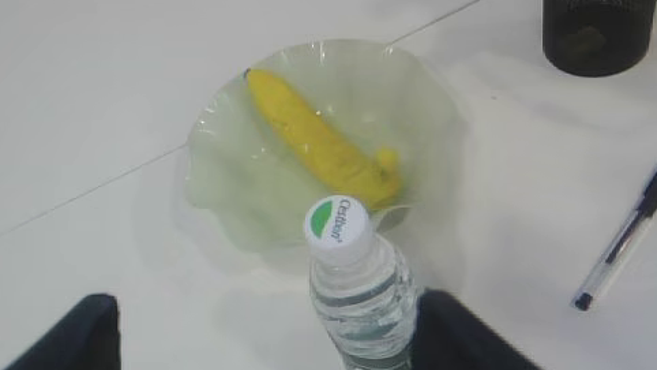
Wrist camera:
Picture a shutter sliding up over the image from the bottom. Which gets covered first: the pen at (603, 275) or the banana at (334, 160)? the pen
Suppose the pen at (603, 275) moved straight down the image without any sideways drift. Would it end up in the right half of the frame? yes
If I tell you to grab whichever is farther right in the image, which do you take, the banana at (334, 160) or the pen at (603, 275)? the pen
Cutting away the image from the top down, is the banana at (334, 160) gone before the pen at (603, 275)? yes
If the two objects were actually the same size, which would look smaller in the image, the bottle at (364, 292) or the banana at (334, 160)? the banana
